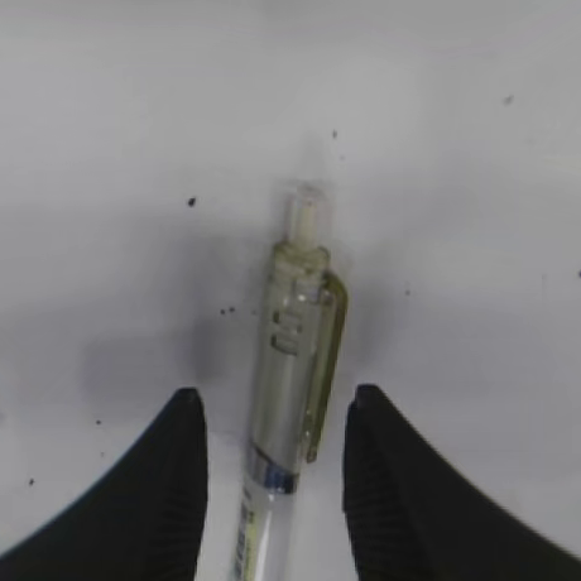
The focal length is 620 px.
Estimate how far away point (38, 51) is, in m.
0.104
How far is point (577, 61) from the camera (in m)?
0.108
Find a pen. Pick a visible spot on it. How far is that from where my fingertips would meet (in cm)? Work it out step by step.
Where the fingertips would meet: at (272, 405), depth ≈ 12.1 cm
Pen: at (292, 339), depth ≈ 11.8 cm
Ahead = object depth - fingertip depth = 11.8 - 12.1 = -0.3 cm
Right of the fingertips ≈ 0.4 cm
Down from the fingertips ≈ -1.3 cm
Distance = √(ahead² + right² + down²) = √((-0.3)² + 0.4² + (-1.3)²) = 1.4 cm
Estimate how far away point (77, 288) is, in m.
0.121
